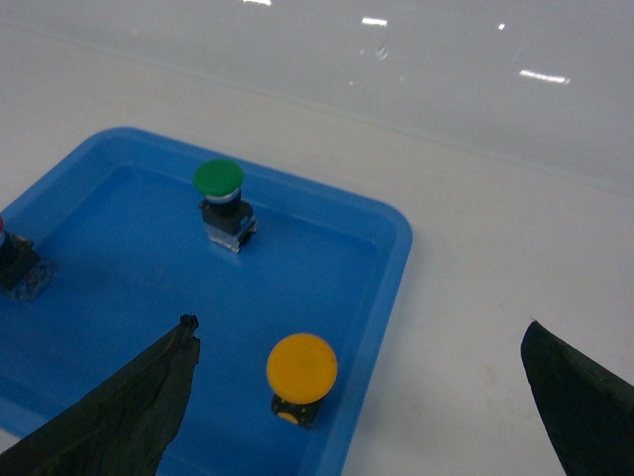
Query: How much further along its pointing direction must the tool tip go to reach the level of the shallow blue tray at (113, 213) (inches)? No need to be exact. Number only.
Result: 10
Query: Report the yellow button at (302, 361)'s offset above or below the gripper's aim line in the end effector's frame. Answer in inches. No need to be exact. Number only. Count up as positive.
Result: -4
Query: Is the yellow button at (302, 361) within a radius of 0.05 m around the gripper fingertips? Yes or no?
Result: no
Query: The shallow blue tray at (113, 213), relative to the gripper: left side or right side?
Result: left
